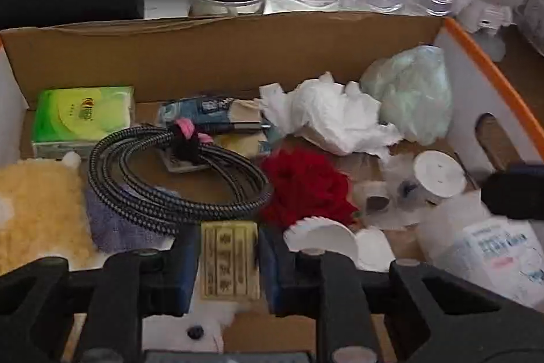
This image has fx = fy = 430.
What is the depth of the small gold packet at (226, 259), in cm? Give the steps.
Real span ~ 2.6 cm
Edge pixels: (225, 221), (229, 302)
Span in the image = sqrt((229 - 225)**2 + (302 - 221)**2) = 81 px
Depth = focal length * real span / span in the image = 430 * 2.6 / 81 = 13.8 cm
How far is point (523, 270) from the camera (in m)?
0.18
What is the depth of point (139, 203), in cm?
19.4
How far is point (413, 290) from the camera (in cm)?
7.9
